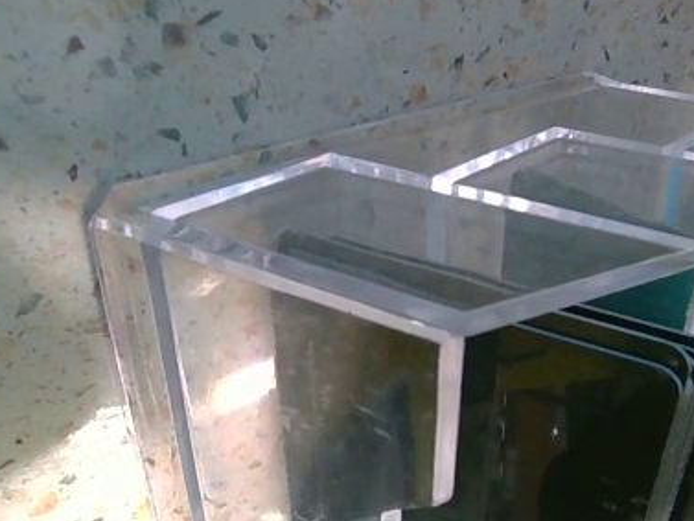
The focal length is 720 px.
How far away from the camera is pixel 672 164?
0.347 ft

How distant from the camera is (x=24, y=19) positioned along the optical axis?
77 mm

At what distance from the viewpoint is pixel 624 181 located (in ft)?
0.33

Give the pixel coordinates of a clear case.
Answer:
[323, 242]

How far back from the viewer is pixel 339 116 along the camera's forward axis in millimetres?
105

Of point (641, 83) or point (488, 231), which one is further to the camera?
point (641, 83)

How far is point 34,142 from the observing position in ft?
0.27

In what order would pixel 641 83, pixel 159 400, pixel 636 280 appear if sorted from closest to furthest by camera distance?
pixel 636 280
pixel 159 400
pixel 641 83

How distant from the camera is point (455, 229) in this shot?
0.296ft

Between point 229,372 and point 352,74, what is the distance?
0.155 feet

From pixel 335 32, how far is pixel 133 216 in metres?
0.04

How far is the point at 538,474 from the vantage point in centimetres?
9.1

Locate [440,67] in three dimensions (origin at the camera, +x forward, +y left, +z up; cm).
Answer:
(11.4, -1.5, 3.0)

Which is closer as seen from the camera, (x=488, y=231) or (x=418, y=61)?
(x=488, y=231)

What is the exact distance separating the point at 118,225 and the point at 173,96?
1.7 cm

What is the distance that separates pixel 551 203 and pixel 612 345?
22 mm

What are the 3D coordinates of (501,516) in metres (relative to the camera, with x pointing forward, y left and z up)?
(0.098, -0.022, -0.036)

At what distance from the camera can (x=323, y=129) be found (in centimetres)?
10.5
